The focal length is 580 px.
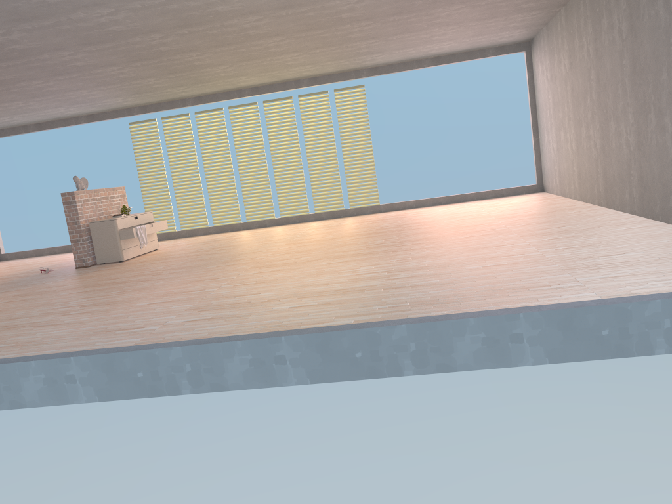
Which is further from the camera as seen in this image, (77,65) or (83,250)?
(83,250)

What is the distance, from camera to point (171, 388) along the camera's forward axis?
9.05 feet

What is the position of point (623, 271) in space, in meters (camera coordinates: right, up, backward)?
(1.75, -0.12, -3.54)

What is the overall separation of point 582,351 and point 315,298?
194cm

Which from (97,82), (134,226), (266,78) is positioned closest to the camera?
(97,82)

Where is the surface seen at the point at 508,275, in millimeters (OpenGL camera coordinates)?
(1142, -159, -3858)

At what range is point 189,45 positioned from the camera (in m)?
6.64

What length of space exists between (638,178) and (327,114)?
5783 millimetres

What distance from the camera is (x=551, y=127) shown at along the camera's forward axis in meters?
8.75

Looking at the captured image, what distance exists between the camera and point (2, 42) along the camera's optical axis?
5515 millimetres

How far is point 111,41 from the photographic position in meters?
6.00

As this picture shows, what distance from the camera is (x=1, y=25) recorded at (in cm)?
504

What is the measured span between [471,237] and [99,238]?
5151 millimetres

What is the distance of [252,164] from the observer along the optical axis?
10.5 m

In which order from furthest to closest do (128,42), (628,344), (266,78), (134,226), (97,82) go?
1. (266,78)
2. (134,226)
3. (97,82)
4. (128,42)
5. (628,344)

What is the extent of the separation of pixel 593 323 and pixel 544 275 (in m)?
1.30

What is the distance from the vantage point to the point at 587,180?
7239 millimetres

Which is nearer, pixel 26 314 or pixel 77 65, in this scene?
pixel 26 314

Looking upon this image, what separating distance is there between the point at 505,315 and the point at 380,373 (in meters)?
0.60

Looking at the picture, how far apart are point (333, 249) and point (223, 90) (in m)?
4.99

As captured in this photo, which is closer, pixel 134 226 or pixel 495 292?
pixel 495 292

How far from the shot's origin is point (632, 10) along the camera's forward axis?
521cm

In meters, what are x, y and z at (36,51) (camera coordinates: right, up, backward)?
(-3.09, 2.06, -5.99)
